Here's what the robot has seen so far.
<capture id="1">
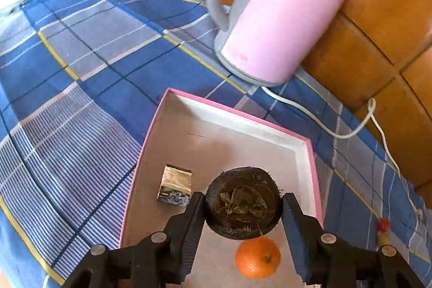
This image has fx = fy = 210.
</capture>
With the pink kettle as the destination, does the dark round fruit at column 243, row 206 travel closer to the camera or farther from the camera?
farther
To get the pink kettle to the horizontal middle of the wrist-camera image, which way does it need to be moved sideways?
left
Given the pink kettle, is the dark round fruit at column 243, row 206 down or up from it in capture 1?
down
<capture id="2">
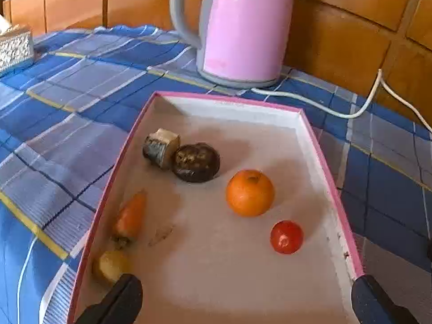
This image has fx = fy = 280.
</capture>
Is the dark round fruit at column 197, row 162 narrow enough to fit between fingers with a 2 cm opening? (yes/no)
no
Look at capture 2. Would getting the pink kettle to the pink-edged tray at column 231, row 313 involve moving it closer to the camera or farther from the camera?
closer
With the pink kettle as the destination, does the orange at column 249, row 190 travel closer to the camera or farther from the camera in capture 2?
farther
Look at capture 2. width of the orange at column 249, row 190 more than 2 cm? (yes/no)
yes
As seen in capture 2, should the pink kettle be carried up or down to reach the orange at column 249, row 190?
down
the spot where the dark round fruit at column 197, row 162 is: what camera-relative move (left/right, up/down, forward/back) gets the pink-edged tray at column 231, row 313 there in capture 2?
3.3 cm to the left / 10.7 cm up / 6.4 cm forward
